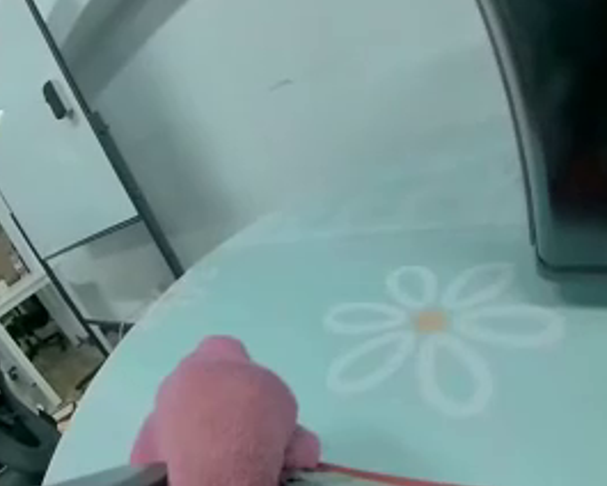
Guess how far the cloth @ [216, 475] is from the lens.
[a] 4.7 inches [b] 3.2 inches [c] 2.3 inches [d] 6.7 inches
b
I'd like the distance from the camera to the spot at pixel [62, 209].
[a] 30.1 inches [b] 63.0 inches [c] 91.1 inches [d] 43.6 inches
d
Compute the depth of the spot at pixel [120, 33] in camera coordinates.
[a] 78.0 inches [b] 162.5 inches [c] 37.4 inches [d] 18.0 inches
c
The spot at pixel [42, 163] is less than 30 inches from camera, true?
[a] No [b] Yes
a
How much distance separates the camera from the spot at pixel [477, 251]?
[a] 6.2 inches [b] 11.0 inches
b
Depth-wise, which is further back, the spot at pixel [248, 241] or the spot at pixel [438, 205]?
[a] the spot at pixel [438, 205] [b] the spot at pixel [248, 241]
b
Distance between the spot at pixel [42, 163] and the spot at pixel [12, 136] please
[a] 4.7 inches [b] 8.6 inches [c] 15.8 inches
b
